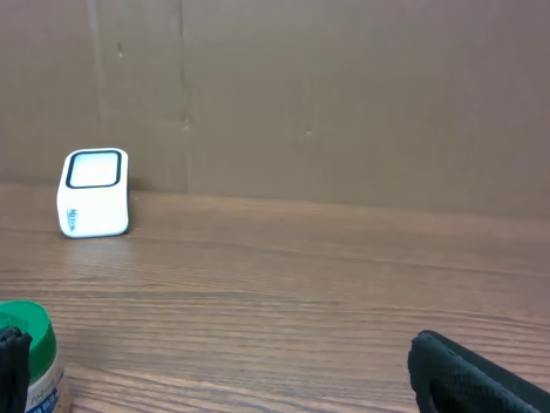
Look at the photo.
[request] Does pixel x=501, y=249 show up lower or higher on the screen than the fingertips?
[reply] higher
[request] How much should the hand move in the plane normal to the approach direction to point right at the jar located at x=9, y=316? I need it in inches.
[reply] left by 5.8 in, down by 3.9 in
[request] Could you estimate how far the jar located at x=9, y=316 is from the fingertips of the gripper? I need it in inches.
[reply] 8.7 in
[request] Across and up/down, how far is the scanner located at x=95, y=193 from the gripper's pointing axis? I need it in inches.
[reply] left by 7.1 in, down by 4.6 in
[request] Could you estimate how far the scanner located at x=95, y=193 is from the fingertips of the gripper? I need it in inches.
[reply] 17.6 in
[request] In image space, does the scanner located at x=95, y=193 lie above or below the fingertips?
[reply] above
